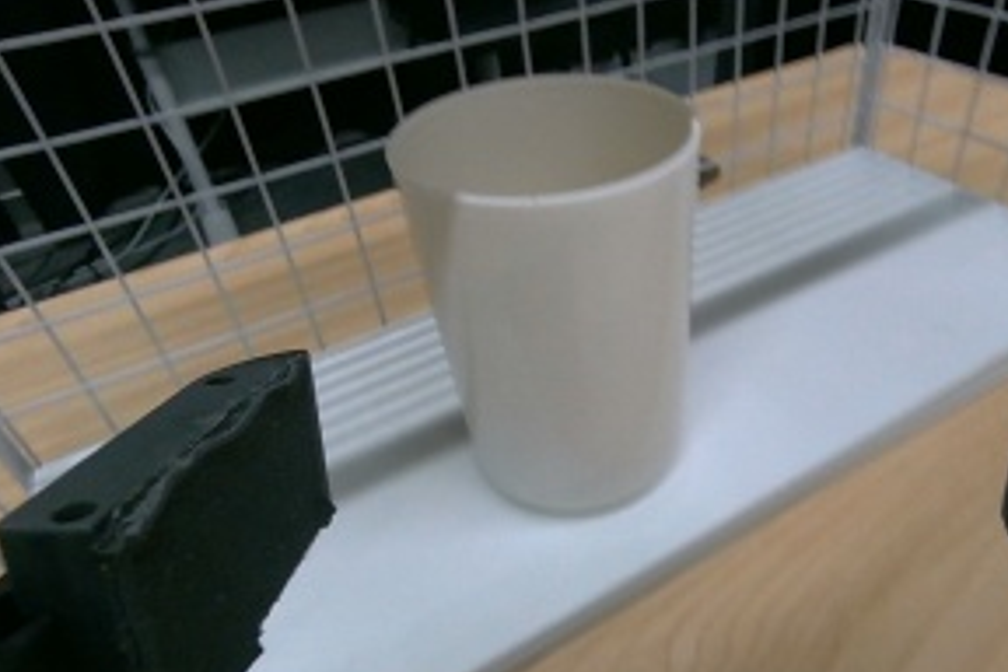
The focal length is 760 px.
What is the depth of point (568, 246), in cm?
15.7
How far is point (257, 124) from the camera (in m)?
1.657
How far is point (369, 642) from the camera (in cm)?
19.4
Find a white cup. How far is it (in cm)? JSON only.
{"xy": [540, 162], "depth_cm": 21.5}
